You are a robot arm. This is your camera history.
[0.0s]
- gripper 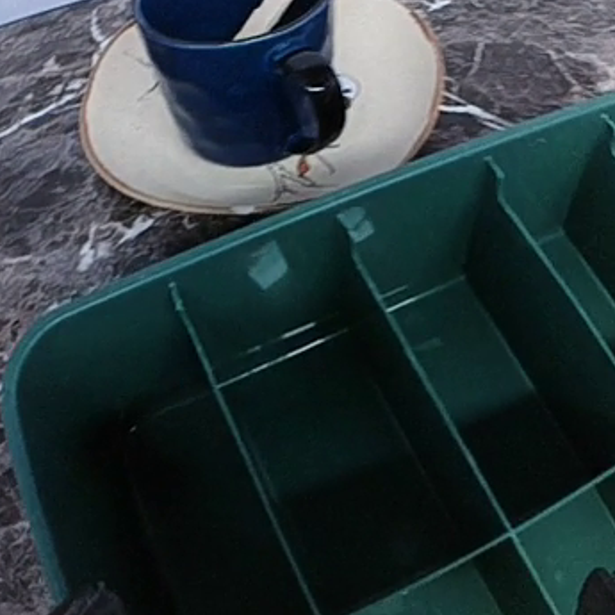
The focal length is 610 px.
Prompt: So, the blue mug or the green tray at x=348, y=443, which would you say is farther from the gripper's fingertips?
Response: the blue mug

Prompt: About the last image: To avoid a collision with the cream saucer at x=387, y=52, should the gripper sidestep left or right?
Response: left

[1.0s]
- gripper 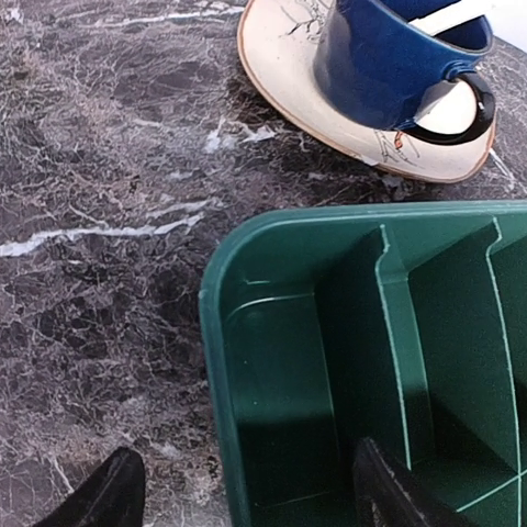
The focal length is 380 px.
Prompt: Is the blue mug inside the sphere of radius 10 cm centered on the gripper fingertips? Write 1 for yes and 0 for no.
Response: 0

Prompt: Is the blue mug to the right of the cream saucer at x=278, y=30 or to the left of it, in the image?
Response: right

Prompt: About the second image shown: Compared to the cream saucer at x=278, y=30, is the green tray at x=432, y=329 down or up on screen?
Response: down

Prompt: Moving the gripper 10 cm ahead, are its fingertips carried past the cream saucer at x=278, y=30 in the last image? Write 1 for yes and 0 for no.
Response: 0

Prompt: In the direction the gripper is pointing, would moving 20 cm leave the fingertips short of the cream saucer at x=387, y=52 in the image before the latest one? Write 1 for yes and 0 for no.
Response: 1

